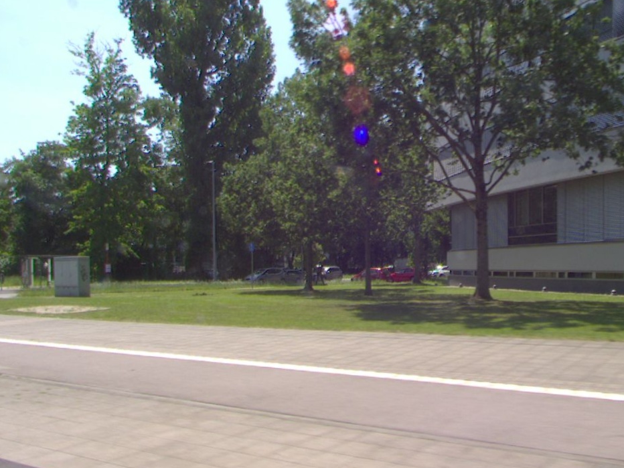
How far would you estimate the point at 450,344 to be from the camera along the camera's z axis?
9.64 metres

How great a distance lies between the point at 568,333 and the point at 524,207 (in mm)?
21974

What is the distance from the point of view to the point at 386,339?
10632 mm

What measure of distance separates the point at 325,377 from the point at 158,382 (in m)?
1.90

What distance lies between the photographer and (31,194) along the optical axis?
232ft

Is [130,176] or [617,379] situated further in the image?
[130,176]

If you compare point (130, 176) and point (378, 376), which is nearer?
point (378, 376)

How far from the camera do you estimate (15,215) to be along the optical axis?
7471 cm

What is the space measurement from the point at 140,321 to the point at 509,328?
833cm

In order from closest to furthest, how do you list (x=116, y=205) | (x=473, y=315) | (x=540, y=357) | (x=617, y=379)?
1. (x=617, y=379)
2. (x=540, y=357)
3. (x=473, y=315)
4. (x=116, y=205)

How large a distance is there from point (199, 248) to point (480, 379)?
6185cm

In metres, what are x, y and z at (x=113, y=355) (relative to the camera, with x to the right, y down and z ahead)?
(-2.87, 1.74, 10.07)

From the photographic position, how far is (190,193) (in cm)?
7534

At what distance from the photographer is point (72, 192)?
2516 inches

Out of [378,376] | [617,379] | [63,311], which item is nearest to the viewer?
[617,379]

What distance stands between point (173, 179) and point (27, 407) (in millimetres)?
75424

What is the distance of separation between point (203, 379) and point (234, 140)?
59.0 metres

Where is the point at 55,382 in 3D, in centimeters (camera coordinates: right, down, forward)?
(-291, 167, 798)

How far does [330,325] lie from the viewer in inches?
514

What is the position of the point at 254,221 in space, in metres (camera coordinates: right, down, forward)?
(-2.76, -0.53, 33.90)

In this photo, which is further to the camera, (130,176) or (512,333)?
(130,176)

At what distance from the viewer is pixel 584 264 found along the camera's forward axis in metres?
26.6

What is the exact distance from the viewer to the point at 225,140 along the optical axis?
66.3 metres
